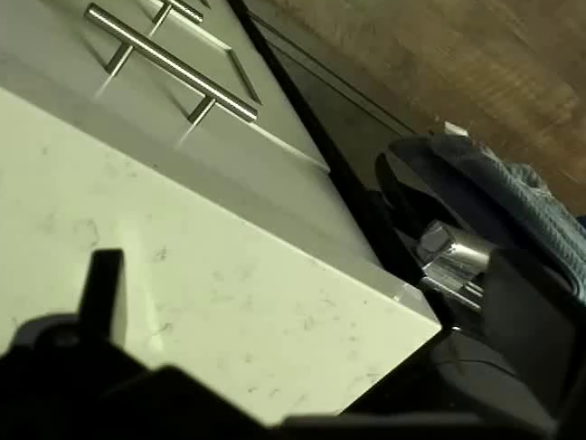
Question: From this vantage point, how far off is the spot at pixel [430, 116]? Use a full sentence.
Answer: The z-distance from the camera to the spot at pixel [430, 116] is 159.3 cm.

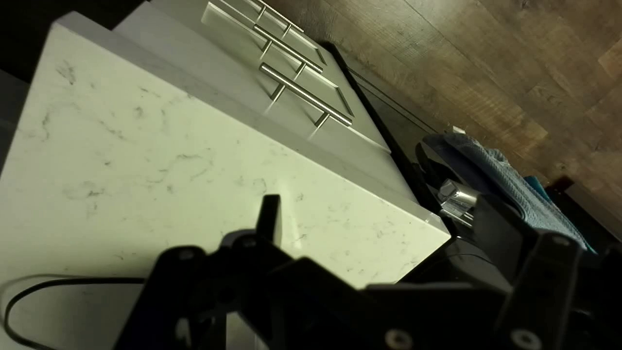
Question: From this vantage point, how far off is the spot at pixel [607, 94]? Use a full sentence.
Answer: The z-distance from the camera to the spot at pixel [607, 94] is 155.7 cm.

